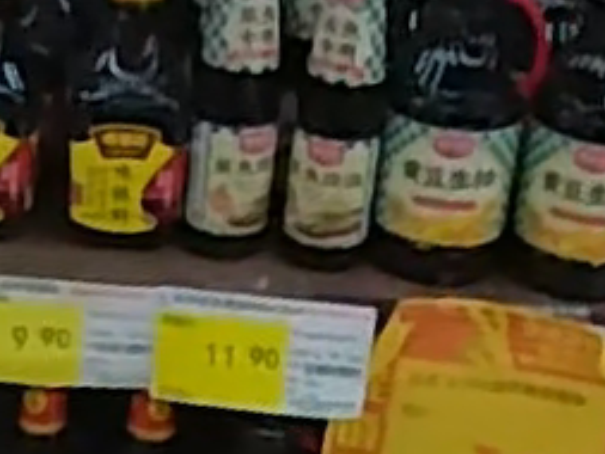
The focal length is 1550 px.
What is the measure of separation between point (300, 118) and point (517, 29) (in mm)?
164

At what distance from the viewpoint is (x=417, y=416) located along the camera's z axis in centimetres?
113.6

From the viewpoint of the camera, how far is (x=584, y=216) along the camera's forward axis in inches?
43.70

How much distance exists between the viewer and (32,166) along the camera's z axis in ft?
3.59

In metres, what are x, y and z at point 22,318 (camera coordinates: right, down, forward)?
(-0.197, 0.065, 1.080)

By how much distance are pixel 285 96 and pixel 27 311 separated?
0.24 meters

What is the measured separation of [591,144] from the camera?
1.08 metres

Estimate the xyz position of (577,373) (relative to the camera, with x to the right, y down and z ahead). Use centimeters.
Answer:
(19.4, 10.4, 111.1)

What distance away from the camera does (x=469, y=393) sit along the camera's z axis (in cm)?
112.6

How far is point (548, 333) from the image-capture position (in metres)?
1.10

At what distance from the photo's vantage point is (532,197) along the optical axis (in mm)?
1117

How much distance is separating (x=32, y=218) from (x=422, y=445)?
330mm

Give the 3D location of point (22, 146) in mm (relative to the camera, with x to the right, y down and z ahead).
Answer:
(-196, -56, 1077)

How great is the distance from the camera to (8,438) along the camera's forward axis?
1230 mm

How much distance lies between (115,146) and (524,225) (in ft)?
0.99

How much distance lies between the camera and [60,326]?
1.08 metres
